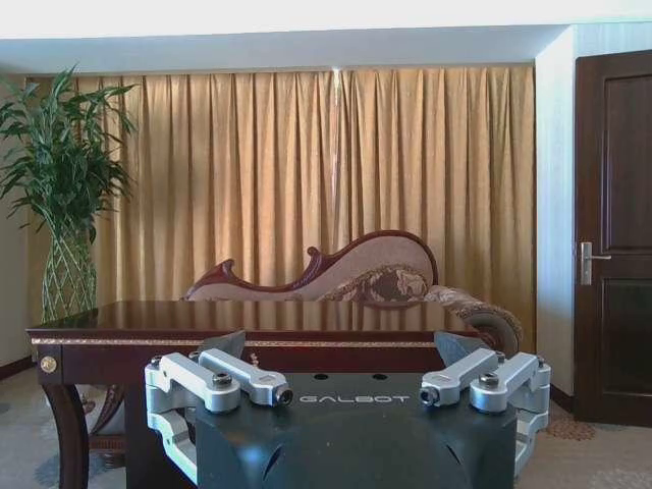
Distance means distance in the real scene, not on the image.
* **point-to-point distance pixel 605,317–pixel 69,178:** 323 cm
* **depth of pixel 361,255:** 259 cm
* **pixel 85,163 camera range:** 236 cm
